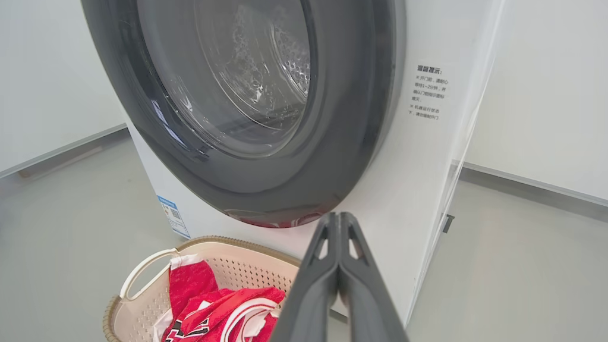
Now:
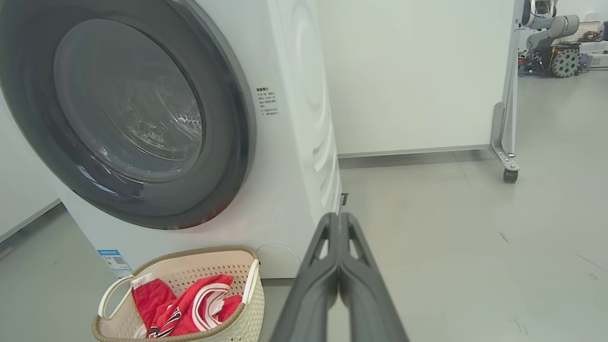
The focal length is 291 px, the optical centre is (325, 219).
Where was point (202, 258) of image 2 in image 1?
[258, 258]
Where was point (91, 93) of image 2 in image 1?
[183, 7]
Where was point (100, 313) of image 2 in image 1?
[122, 292]
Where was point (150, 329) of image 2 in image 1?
[175, 321]
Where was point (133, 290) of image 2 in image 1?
[170, 270]
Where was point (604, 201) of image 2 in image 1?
out of view
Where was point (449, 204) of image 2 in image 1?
[600, 294]
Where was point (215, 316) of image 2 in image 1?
[248, 340]
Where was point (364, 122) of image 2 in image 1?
[512, 132]
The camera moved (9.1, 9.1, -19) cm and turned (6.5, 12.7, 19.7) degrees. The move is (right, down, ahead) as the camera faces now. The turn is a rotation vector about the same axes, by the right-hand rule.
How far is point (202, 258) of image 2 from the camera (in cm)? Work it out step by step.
In image 1: (258, 258)
Lens distortion: small
Corrected for the turn = (258, 258) rotated by (-6.5, -12.7, -19.7) degrees = (209, 330)
Shift in y = 330 - 258 = 72 px
Pixels from centre = 330 - 219 = 111 px
Depth = (focal length * move down - pixels from centre * move ahead) / shift = (291 * 9.1 - 111 * (-19)) / 72 = (2648.1 - (-2109)) / 72 = 4757.1 / 72 = 66.1 cm
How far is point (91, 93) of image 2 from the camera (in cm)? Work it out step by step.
In image 1: (183, 7)
Lens distortion: too large to triangulate
Estimated depth ≈ 55.3 cm
